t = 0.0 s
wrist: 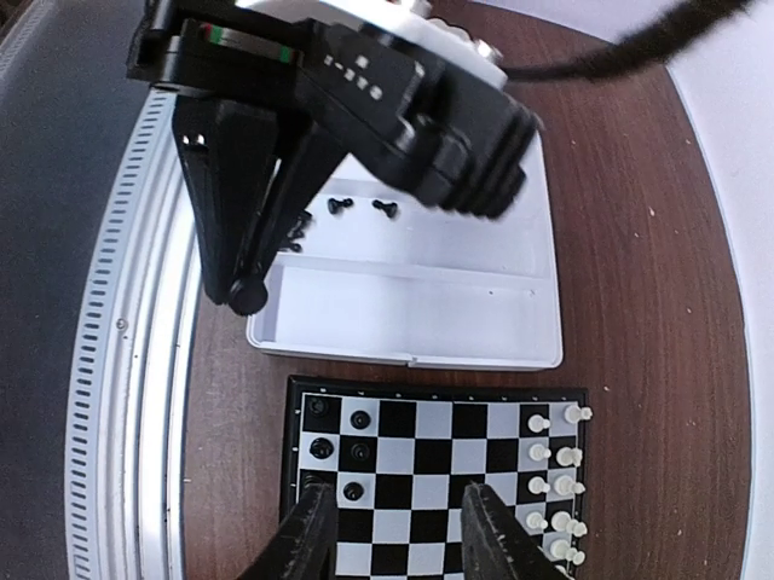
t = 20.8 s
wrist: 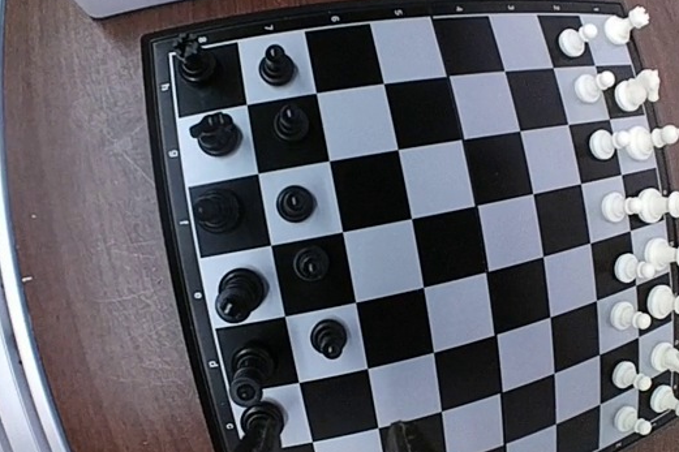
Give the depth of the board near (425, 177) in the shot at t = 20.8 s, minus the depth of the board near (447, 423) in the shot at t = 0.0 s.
-14.1 cm

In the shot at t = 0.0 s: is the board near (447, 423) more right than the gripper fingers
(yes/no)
yes

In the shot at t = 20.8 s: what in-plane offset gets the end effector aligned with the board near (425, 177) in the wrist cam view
right by 4.2 cm, then up by 2.1 cm

